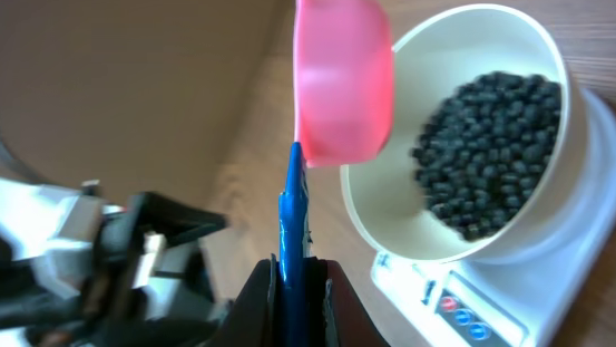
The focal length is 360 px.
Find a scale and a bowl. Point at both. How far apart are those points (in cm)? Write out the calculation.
Scale: at (487, 302), depth ≈ 24.6 cm
Bowl: at (479, 39), depth ≈ 23.8 cm
Gap across the image ≈ 17.8 cm
Depth gap = 24.6 - 23.8 = 0.8 cm
Straight-line distance = √(gap across the image² + depth gap²) = √(17.8² + 0.8²) = 17.8 cm
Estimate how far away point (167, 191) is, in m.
0.96
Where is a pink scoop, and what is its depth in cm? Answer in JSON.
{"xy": [343, 77], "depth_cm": 12.2}
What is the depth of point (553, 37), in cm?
28.0
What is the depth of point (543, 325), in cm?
21.5
